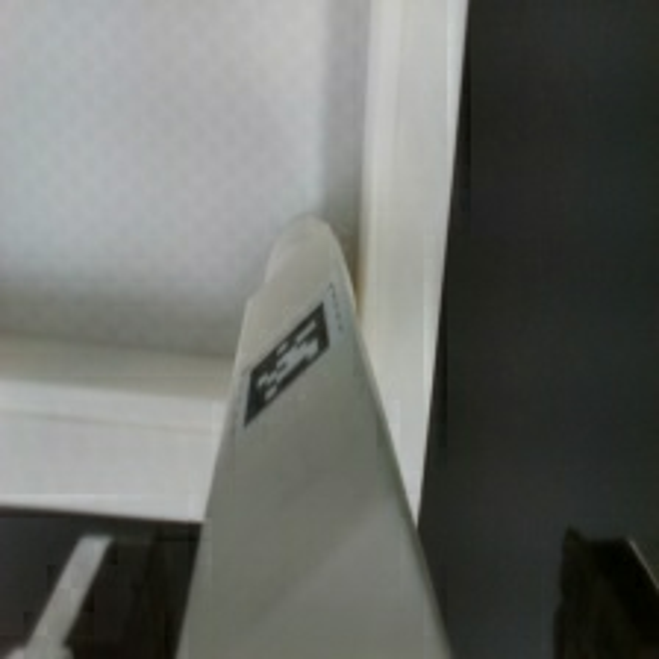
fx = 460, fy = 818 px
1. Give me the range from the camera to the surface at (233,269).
approximately 186 millimetres
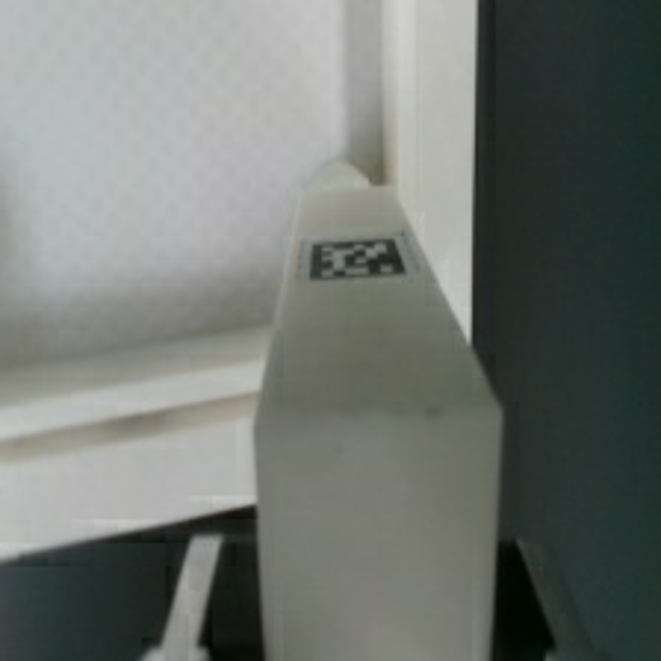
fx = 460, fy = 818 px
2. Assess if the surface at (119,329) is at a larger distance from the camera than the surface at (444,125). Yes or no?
yes
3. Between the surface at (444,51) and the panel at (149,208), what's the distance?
approximately 116 millimetres
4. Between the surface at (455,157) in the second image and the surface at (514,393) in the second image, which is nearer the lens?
the surface at (455,157) in the second image
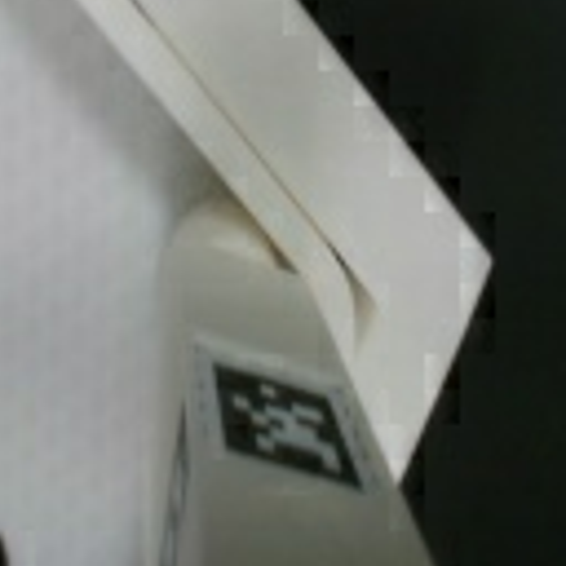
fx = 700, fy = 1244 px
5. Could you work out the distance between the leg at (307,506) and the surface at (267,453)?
approximately 10 millimetres
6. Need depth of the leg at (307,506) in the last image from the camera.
approximately 93 millimetres
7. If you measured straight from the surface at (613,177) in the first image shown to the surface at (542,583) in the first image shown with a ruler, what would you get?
approximately 112 millimetres
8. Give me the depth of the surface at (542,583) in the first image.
approximately 227 millimetres
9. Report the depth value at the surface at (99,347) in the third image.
approximately 184 millimetres
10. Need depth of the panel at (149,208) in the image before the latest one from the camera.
approximately 183 millimetres
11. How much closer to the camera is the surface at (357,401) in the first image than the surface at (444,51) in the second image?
80 millimetres
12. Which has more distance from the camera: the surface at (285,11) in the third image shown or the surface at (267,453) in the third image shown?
the surface at (285,11) in the third image shown
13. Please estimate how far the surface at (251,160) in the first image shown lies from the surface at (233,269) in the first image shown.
approximately 26 millimetres
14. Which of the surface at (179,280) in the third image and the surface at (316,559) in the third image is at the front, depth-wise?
the surface at (316,559) in the third image
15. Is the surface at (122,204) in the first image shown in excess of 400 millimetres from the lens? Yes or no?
no
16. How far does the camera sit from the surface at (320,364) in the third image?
approximately 128 millimetres
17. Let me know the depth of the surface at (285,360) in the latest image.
approximately 125 millimetres
